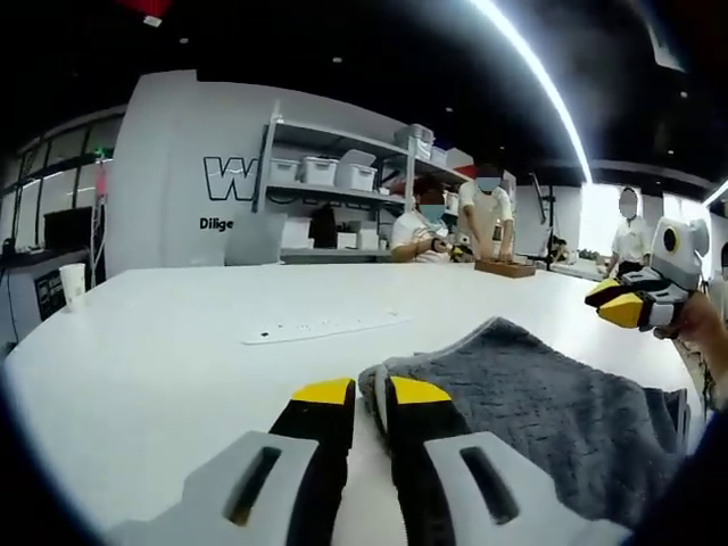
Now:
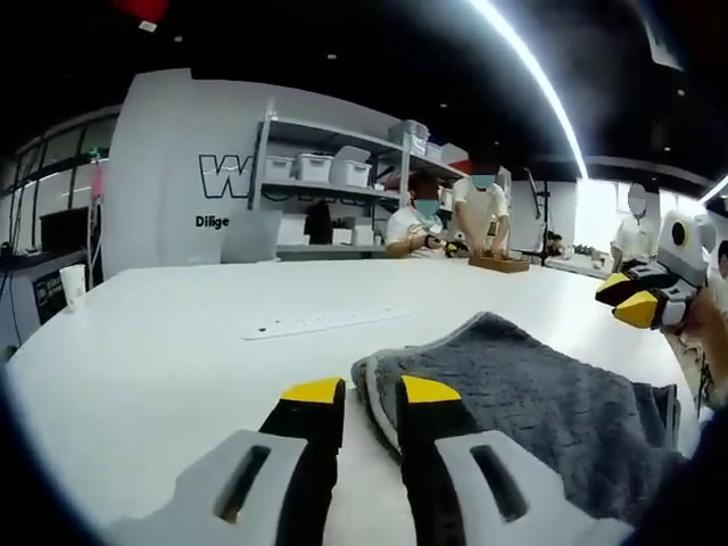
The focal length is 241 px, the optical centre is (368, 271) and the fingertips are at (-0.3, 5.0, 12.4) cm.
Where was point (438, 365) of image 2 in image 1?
[450, 373]
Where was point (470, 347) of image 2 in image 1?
[482, 354]
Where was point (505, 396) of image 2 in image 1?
[520, 405]
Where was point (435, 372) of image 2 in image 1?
[446, 381]
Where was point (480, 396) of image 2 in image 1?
[494, 406]
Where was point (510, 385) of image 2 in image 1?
[524, 393]
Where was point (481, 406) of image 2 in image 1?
[495, 417]
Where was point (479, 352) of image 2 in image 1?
[491, 358]
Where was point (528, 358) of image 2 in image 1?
[540, 365]
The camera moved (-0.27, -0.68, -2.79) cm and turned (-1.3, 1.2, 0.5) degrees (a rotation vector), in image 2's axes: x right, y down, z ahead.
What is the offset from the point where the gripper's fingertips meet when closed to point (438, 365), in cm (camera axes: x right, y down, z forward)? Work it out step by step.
In image 1: (450, 373)
Lens distortion: too large to triangulate
Depth by eye ~ 22.4 cm
Right of the camera ~ 7.1 cm
Down from the camera ~ 9.5 cm
Offset = (right, down, depth) - fingertips = (7.1, 9.5, 22.4) - (-0.3, 5.0, 12.4) = (7.4, 4.5, 10.0) cm
Between the fingers? no
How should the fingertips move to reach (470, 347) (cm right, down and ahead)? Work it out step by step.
In image 1: (482, 354)
Lens distortion: too large to triangulate
Depth by eye ~ 25.8 cm
Right of the camera ~ 12.1 cm
Down from the camera ~ 9.0 cm
Offset = (right, down, depth) - fingertips = (12.1, 9.0, 25.8) - (-0.3, 5.0, 12.4) = (12.4, 4.0, 13.4) cm
Between the fingers? no
